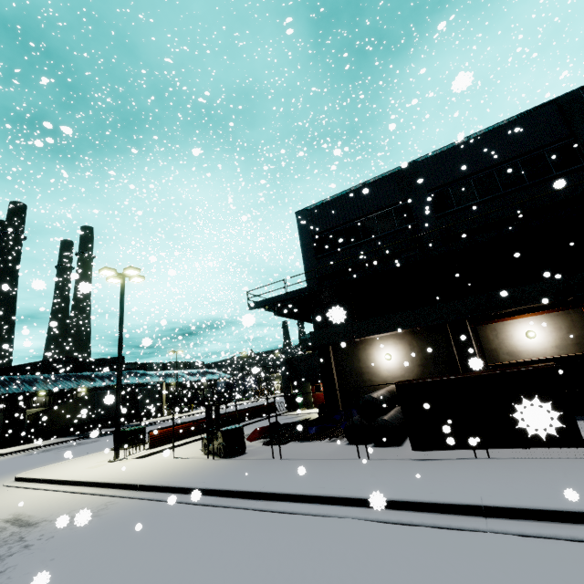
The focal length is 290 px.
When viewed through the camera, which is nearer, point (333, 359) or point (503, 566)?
point (503, 566)

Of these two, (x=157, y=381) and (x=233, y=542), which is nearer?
(x=233, y=542)

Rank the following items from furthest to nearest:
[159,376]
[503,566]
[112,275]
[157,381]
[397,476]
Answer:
[159,376] → [157,381] → [112,275] → [397,476] → [503,566]

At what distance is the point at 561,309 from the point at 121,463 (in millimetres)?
21944

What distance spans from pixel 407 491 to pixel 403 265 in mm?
10715

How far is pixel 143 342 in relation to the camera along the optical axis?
3037 millimetres

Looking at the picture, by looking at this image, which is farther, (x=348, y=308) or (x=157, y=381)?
(x=157, y=381)

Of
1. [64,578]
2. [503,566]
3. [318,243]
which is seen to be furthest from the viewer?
[318,243]

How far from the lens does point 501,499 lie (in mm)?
5293

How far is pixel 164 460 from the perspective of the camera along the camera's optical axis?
1297cm

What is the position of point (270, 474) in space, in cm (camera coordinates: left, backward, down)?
(64, -874, 548)

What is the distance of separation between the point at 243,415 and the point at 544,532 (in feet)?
69.5

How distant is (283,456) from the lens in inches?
446

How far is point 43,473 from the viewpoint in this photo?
13953mm

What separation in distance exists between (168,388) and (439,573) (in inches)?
2643

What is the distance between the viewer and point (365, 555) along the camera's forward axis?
4742 mm

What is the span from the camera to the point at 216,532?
6211mm

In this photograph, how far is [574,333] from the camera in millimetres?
13523

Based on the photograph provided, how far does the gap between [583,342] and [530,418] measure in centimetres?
1708

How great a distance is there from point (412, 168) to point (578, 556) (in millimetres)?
18929

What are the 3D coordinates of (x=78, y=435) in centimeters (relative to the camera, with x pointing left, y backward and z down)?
(2279, -3123, 1537)

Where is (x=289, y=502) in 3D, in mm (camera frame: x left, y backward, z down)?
(55, -7039, 5070)

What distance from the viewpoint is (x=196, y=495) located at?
4484 millimetres
